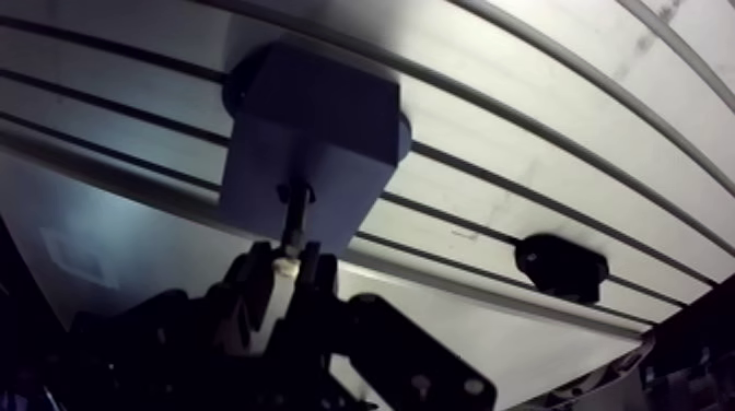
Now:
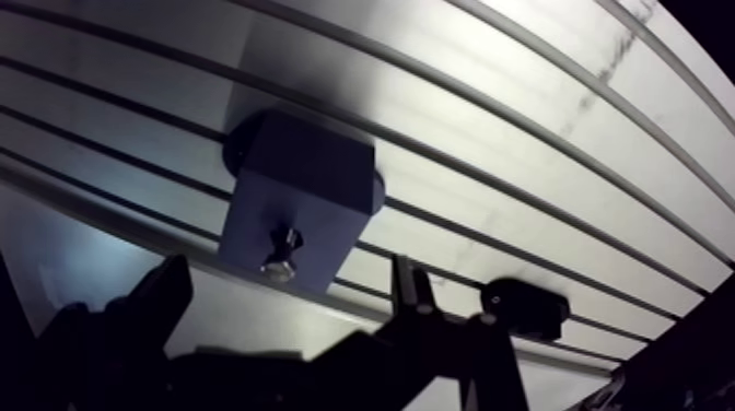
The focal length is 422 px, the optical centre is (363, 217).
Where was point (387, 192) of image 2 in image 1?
[414, 137]
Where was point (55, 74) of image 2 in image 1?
[36, 24]
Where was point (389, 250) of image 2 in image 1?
[416, 202]
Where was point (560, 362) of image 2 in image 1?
[594, 323]
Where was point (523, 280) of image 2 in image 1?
[561, 237]
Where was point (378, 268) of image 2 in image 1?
[404, 221]
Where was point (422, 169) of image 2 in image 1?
[455, 111]
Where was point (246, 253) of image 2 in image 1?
[250, 211]
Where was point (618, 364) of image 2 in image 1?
[650, 327]
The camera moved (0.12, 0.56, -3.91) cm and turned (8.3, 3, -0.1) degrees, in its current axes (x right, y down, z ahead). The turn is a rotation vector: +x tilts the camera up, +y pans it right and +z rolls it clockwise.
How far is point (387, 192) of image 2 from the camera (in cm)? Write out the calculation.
Match in image 1: (414, 137)
Lens distortion: small
Without the rotation = (414, 137) rotated by (-8.3, -3, 0.1) degrees = (391, 199)
Disparity in y = 199 − 192 = 7 px, too small to triangulate
Depth ≈ 30.1 cm
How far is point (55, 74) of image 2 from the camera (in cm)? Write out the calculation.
Match in image 1: (36, 24)
Lens distortion: too large to triangulate
Depth ≈ 24.6 cm
